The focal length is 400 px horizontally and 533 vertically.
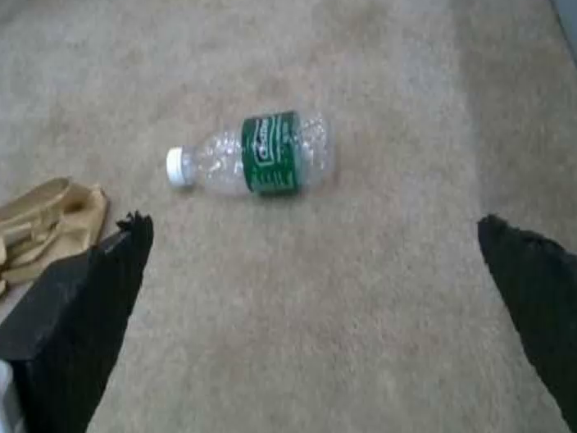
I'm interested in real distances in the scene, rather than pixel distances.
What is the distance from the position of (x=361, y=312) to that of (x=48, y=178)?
420mm

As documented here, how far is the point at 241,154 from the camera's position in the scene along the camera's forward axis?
41.2 cm

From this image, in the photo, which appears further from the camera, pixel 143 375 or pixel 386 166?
pixel 386 166

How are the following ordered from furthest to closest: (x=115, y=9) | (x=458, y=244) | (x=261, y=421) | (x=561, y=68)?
(x=115, y=9), (x=561, y=68), (x=458, y=244), (x=261, y=421)

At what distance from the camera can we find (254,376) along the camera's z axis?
1.102 ft

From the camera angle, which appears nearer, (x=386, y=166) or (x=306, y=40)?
(x=386, y=166)

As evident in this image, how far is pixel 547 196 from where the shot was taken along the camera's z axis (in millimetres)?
393

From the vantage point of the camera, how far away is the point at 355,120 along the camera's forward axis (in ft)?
1.617

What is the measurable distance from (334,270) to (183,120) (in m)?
0.278

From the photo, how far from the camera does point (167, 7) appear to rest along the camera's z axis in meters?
0.731

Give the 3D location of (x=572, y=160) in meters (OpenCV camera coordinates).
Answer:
(0.291, -0.043, 0.413)

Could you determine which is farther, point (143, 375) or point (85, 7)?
point (85, 7)

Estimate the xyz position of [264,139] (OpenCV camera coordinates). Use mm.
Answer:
(-24, -58, 403)

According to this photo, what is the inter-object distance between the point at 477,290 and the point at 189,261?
0.899 ft

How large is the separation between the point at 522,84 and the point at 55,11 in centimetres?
82.5

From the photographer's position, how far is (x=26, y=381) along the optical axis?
6.9 cm

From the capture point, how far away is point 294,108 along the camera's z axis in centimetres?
52.1

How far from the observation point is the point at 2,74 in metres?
0.685

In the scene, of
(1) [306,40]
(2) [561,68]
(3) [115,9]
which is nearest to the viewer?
(2) [561,68]

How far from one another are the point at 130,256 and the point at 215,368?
10.01 inches

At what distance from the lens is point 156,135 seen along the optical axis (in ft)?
1.744

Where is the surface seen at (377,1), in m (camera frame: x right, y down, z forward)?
(0.139, -0.254, 0.637)

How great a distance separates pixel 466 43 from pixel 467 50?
14 millimetres
